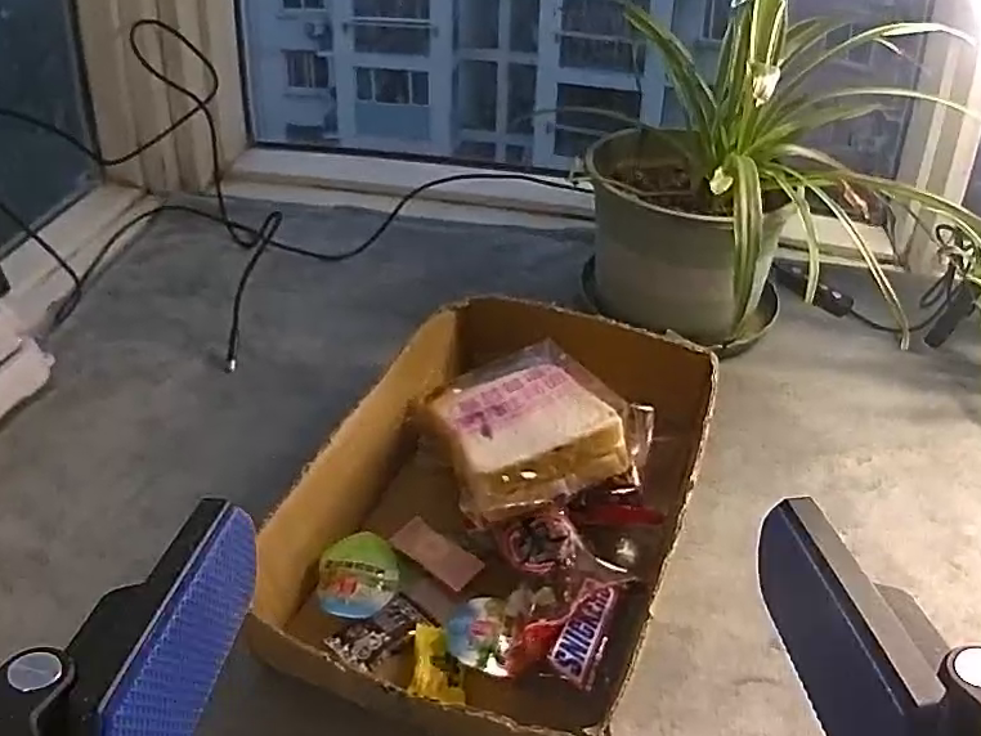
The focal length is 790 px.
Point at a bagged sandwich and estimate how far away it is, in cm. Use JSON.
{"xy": [529, 427], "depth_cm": 38.8}
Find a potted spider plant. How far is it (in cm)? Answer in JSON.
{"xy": [690, 241], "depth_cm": 49.8}
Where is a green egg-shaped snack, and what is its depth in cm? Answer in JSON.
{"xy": [358, 571], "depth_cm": 35.7}
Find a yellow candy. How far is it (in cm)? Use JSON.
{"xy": [439, 662], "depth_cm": 32.9}
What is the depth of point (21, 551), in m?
0.374
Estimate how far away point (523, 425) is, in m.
0.392
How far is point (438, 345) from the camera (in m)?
0.484
